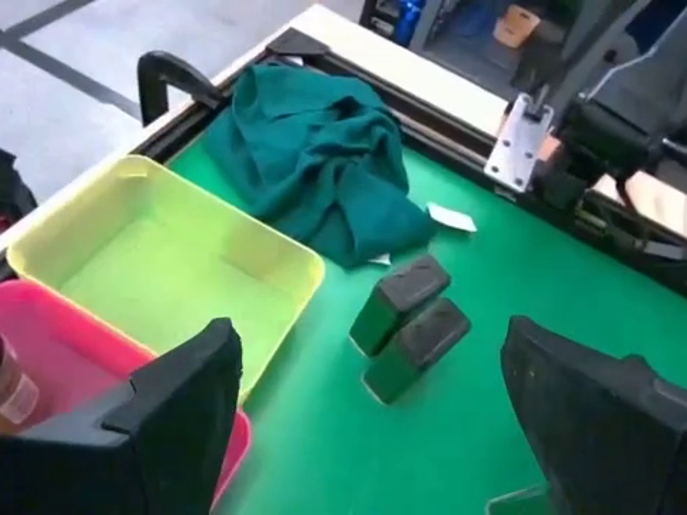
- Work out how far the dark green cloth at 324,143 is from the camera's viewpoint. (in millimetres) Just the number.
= 444
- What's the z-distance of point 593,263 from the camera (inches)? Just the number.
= 20.4
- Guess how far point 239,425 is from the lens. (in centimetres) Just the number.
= 27.4
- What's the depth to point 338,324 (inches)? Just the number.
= 15.7
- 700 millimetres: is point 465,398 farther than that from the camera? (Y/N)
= N
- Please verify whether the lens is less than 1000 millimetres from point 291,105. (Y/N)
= Y
